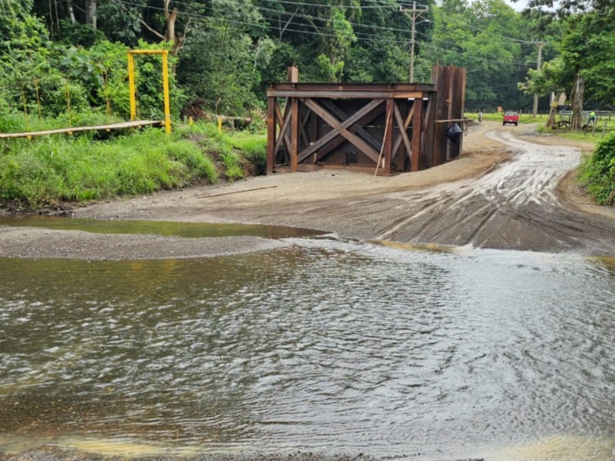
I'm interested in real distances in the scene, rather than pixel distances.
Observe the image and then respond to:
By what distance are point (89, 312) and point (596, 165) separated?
1244cm

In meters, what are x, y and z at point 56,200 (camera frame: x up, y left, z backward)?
(0.69, 5.80, -15.83)

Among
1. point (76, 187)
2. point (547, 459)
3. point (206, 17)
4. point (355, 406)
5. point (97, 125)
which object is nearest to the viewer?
point (547, 459)

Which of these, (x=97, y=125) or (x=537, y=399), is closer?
(x=537, y=399)

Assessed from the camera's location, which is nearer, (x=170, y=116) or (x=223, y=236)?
(x=223, y=236)

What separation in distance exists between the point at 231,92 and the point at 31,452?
29717mm

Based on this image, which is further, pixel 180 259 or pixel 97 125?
pixel 97 125

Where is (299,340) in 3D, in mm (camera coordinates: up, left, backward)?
(-1139, 83, -7041)

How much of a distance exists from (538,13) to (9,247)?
22.8m

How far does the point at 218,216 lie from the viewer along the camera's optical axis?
14.6 meters

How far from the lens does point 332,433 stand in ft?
16.3

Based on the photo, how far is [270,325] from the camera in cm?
755

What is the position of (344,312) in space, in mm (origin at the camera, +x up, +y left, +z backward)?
(-968, -440, -8079)

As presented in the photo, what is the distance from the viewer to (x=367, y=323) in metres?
7.66

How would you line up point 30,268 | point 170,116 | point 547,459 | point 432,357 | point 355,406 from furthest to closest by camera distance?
point 170,116, point 30,268, point 432,357, point 355,406, point 547,459

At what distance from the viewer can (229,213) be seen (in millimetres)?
14876

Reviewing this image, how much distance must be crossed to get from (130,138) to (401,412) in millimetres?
16101

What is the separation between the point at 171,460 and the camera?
448 centimetres

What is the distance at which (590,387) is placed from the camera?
587 centimetres

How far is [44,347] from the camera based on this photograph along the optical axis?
6.79 metres

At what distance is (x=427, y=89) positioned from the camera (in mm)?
19540

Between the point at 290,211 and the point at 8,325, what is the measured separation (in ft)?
26.3

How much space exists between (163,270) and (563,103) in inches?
2142
